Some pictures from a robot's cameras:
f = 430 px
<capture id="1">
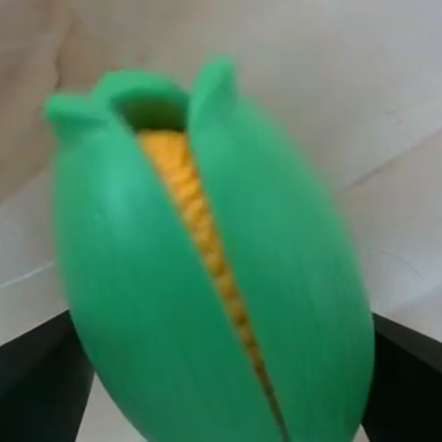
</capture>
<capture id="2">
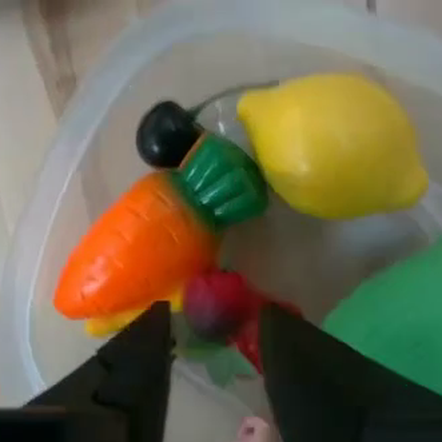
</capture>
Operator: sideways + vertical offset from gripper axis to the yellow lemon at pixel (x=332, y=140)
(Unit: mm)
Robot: right: 37 / up: 40
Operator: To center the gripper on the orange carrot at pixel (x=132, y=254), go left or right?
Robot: left
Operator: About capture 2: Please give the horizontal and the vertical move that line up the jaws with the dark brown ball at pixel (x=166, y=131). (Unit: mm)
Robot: left: 14 / up: 40
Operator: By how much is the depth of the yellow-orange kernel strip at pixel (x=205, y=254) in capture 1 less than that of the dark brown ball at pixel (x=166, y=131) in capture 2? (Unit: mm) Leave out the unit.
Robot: 86
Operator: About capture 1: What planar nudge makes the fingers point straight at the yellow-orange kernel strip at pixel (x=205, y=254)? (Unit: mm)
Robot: left: 5 / up: 29
